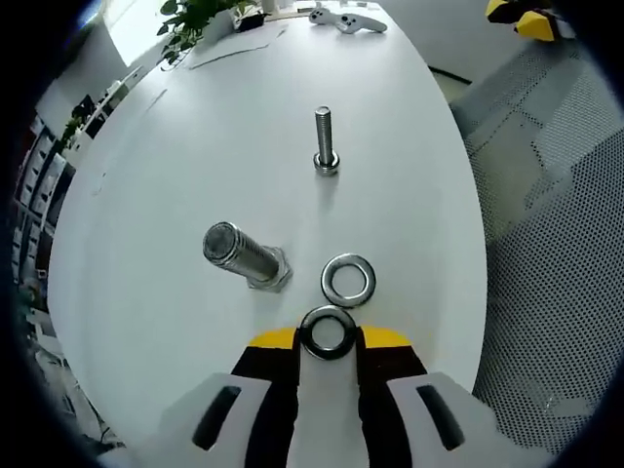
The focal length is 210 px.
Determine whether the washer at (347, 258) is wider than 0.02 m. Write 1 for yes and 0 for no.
1

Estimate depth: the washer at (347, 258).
0.139 m.

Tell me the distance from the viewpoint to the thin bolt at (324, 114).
0.104 m.

